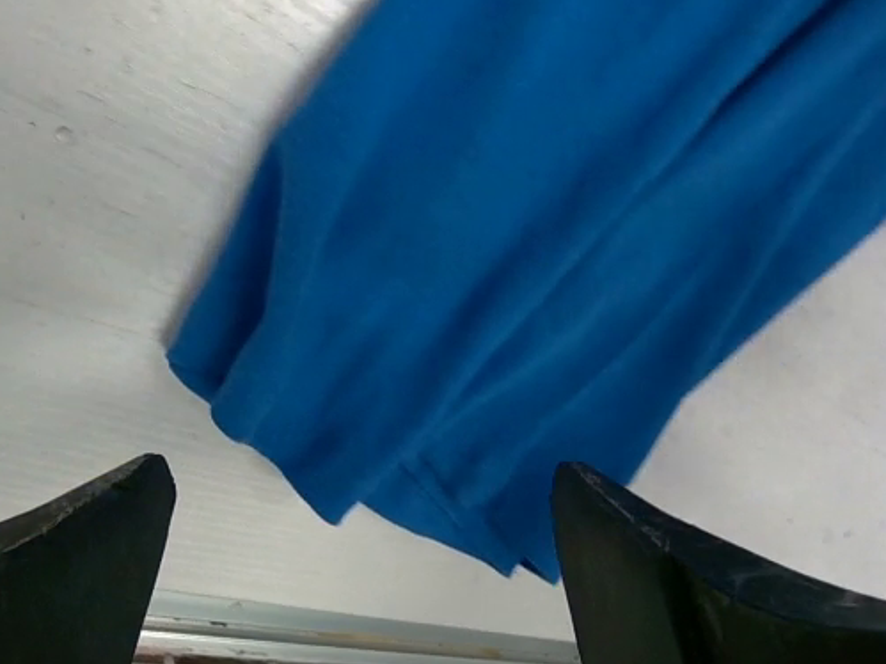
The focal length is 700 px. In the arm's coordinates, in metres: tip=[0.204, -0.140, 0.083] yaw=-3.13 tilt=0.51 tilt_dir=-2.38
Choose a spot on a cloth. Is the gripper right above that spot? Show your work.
Cloth: pixel (560, 178)
Spot straight below the gripper: (292, 367)
Gap right in the picture: about 0.081 m
Gap up in the picture: about 0.043 m
Picture right, in the arm's axes = (cos(yaw), sin(yaw)) = (cos(-3.13), sin(-3.13)) = (-1.000, -0.012)
Picture up, in the arm's axes = (-sin(yaw), cos(yaw)) = (0.012, -1.000)
Move = gap right * picture right + gap up * picture up = 0.081 * (-1.000, -0.012) + 0.043 * (0.012, -1.000) = (-0.080, -0.044) m
Target = tip + move = (0.204, -0.140) + (-0.080, -0.044) = (0.124, -0.184) m
Distance to move = sqrt((-0.080)^2 + (-0.044)^2) = 0.091 m
Lined up (within 0.02 m)? 0.091 >= 0.02, so no
